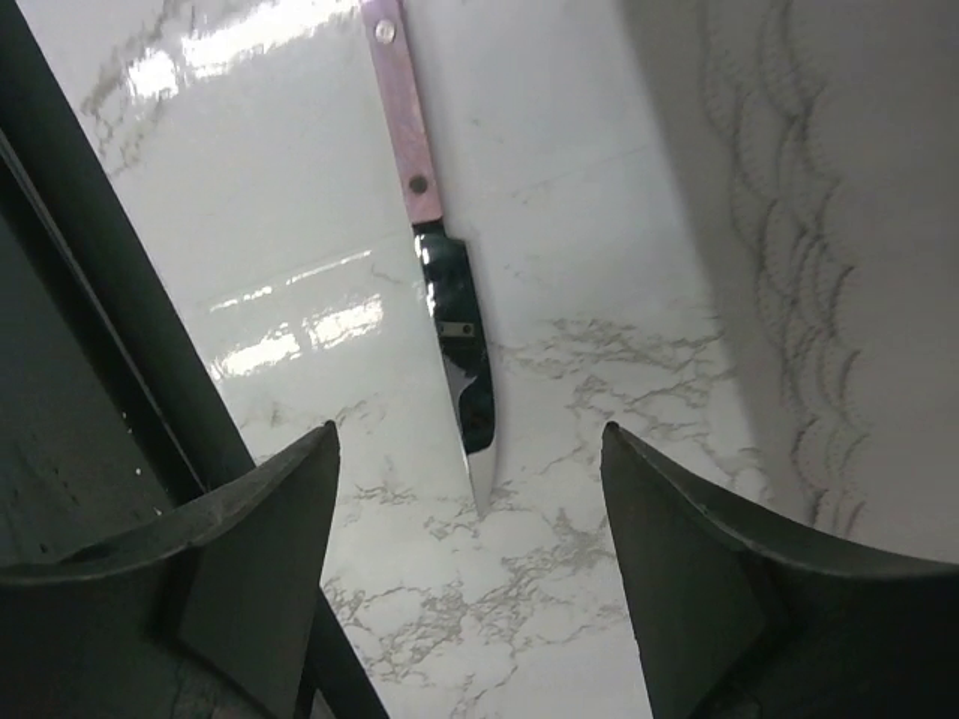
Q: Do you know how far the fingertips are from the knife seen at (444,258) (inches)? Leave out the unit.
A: 3.2
